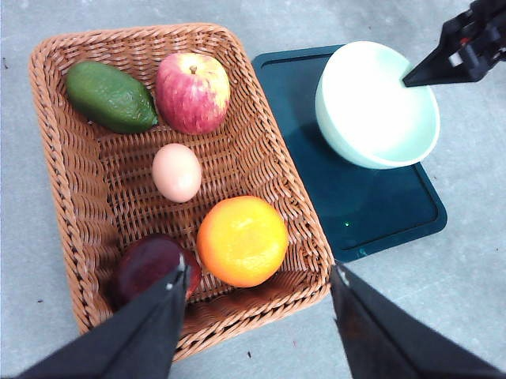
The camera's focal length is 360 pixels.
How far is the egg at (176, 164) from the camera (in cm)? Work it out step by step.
Actual span ≈ 5.5 cm
Edge pixels: (176, 144), (176, 201)
Span in the image = 201 - 144 = 57 px
Distance = focal length × actual span / span in the image = 360 × 5.5 / 57 = 34.7 cm
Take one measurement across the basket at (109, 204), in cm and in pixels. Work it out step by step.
Actual span ≈ 19.7 cm
Edge pixels: (56, 209), (293, 164)
Span in the image = √((293 - 56)² + (209 - 164)²) = 241 px
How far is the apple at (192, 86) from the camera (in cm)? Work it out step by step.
Actual span ≈ 7.6 cm
Edge pixels: (192, 53), (192, 133)
Span in the image = 133 - 53 = 80 px
Distance = focal length × actual span / span in the image = 360 × 7.6 / 80 = 34.2 cm
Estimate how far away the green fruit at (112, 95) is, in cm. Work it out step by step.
Actual span ≈ 5.3 cm
Edge pixels: (99, 123), (124, 73)
Span in the image = √((124 - 99)² + (123 - 73)²) = 56 px
Distance = focal length × actual span / span in the image = 360 × 5.3 / 56 = 34.1 cm
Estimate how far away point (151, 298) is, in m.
0.100
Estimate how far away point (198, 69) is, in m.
0.332
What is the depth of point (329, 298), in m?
0.358
